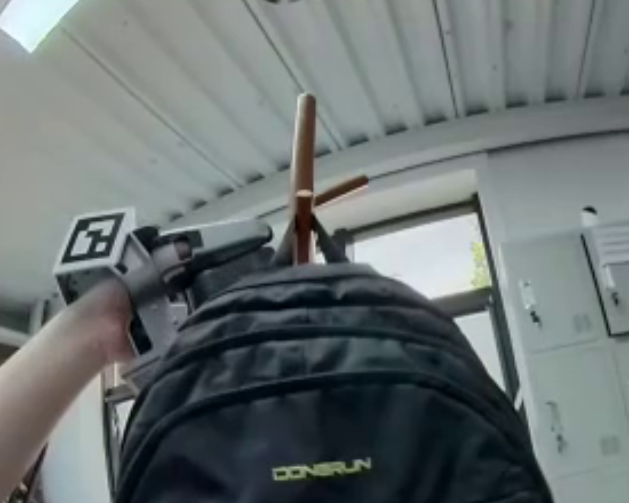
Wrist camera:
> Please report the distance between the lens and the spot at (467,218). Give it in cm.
Maybe 211.8 centimetres.
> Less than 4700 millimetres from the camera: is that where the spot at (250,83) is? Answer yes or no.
yes
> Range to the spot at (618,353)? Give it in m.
0.793 metres from the camera.
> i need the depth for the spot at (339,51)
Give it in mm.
The camera is 1711 millimetres from the spot at (339,51).
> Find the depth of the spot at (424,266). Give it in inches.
Maybe 84.1 inches.
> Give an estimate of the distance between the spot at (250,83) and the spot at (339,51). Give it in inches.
It comes to 18.4 inches.
